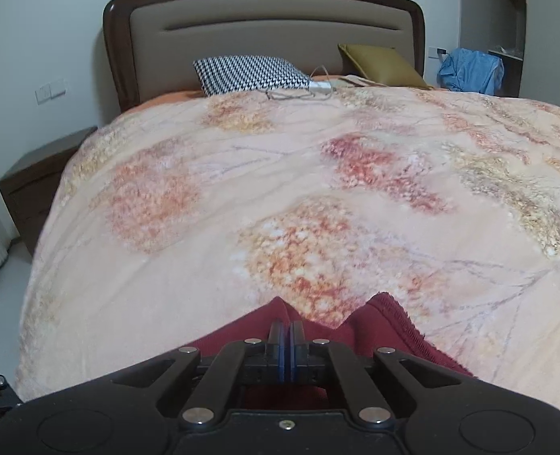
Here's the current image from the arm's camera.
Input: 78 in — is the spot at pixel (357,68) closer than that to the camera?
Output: Yes
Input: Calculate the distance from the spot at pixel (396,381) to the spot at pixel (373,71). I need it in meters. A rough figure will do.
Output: About 1.54 m
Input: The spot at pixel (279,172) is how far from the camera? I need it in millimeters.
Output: About 387 mm
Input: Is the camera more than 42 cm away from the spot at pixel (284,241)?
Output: No
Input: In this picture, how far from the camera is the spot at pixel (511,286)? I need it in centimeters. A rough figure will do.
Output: About 21 cm
